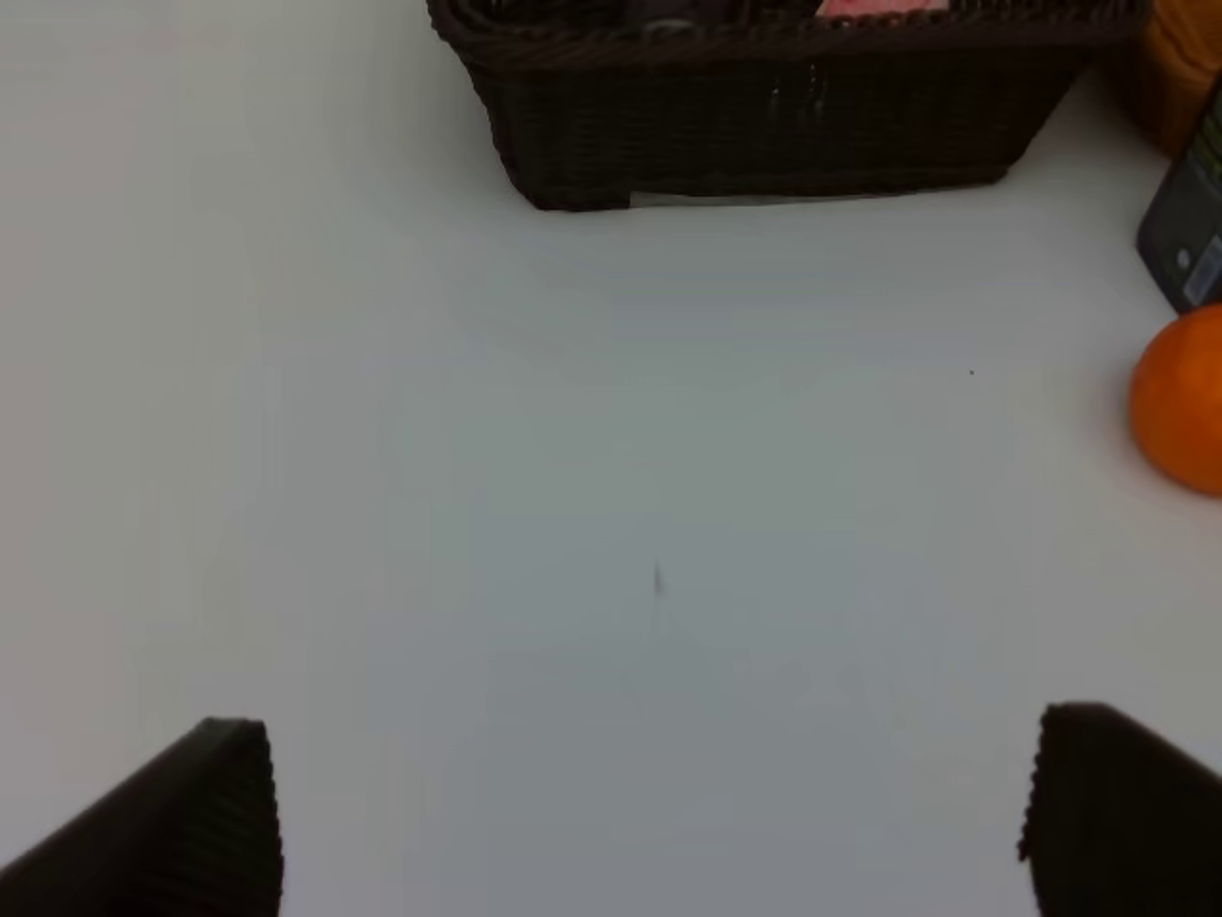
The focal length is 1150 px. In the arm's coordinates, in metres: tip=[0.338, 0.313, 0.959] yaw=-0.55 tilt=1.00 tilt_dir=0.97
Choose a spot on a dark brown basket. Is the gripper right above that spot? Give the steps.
Dark brown basket: at (764, 115)
Where the gripper would land: below the image
Error right in the image ≈ 0.078 m
Error up in the image ≈ 0.360 m
Image right, in the arm's axes = (cos(yaw), sin(yaw)) = (cos(-0.55), sin(-0.55)) = (0.853, -0.523)
Image up, in the arm's axes = (-sin(yaw), cos(yaw)) = (0.523, 0.853)
Move = error right × image right + error up × image up = 0.078 × (0.853, -0.523) + 0.360 × (0.523, 0.853) = (0.255, 0.266) m
Goal = tip + move = (0.338, 0.313) + (0.255, 0.266) = (0.593, 0.579) m
Length of the move = √(0.255² + 0.266²) = 0.368 m
Lined up (within 0.02 m)? 0.368 ≥ 0.02, so no
